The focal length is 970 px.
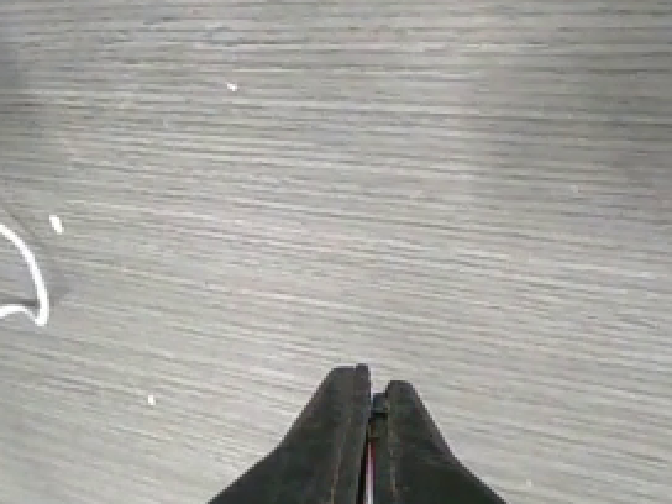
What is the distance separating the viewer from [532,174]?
16.8cm

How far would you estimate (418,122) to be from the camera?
174mm

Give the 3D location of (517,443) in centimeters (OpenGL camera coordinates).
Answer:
(4.1, -4.3, -21.4)

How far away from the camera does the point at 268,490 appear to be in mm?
96

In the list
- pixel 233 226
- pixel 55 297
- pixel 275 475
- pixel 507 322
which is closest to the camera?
pixel 275 475

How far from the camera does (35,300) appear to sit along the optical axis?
0.279 m

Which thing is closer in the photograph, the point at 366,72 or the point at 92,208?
the point at 366,72

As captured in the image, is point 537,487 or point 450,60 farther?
point 537,487

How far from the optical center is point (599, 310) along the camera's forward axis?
0.590 ft

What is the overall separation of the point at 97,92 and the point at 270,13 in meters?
0.055

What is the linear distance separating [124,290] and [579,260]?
128 mm

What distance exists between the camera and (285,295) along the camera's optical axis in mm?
223

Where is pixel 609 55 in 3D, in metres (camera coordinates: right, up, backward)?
(0.042, 0.030, -0.148)

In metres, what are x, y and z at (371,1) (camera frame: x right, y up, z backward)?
(0.006, 0.042, -0.164)

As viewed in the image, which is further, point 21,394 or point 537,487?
point 21,394

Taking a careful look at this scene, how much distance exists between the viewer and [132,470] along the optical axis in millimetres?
318

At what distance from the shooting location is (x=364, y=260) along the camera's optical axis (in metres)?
0.202

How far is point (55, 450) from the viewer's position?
338mm

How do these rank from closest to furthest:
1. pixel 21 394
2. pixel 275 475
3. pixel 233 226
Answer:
1. pixel 275 475
2. pixel 233 226
3. pixel 21 394

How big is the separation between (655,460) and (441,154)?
0.080 m

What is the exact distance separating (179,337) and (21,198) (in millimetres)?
54

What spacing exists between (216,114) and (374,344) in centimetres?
6.2

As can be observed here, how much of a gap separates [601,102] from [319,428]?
0.242ft
